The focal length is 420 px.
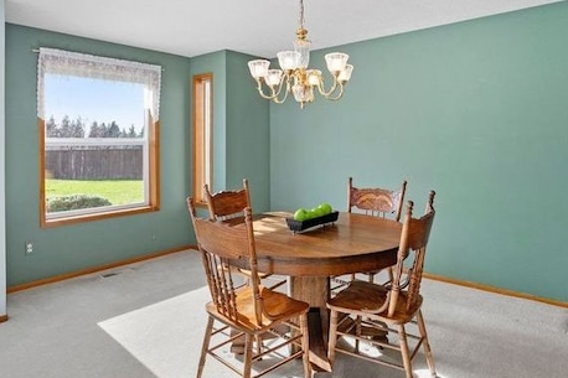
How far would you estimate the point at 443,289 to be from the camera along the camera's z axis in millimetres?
3902

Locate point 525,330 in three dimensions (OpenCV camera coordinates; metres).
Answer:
(1.69, 0.99, 3.08)

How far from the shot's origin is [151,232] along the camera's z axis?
4.81 meters

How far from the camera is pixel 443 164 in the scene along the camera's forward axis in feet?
13.4

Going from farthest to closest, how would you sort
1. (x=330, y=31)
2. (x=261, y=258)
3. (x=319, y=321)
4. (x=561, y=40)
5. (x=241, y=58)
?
(x=241, y=58) → (x=330, y=31) → (x=561, y=40) → (x=319, y=321) → (x=261, y=258)

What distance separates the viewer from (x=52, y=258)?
3979 millimetres

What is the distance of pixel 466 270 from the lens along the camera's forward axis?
4.01 metres

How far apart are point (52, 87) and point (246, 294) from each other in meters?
3.04

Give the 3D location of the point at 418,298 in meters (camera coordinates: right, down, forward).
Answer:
(0.72, 0.59, 2.33)

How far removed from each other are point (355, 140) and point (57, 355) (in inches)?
134

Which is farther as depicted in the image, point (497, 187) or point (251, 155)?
point (251, 155)

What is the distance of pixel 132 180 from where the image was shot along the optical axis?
15.5 ft

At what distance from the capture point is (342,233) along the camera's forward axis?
2.53 meters

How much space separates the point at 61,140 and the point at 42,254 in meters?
1.13

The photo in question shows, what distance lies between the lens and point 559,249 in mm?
3524

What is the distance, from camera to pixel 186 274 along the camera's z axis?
4183 millimetres

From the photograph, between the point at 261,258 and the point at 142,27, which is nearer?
the point at 261,258

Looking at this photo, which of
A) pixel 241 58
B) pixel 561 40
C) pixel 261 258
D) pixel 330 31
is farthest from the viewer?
pixel 241 58

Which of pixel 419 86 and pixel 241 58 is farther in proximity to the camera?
pixel 241 58

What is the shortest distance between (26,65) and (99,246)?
191 centimetres

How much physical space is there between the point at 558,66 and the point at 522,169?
2.84 feet

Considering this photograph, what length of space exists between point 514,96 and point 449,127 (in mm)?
587

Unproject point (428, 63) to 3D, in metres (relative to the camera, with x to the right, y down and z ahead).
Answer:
(1.40, -1.23, 4.09)
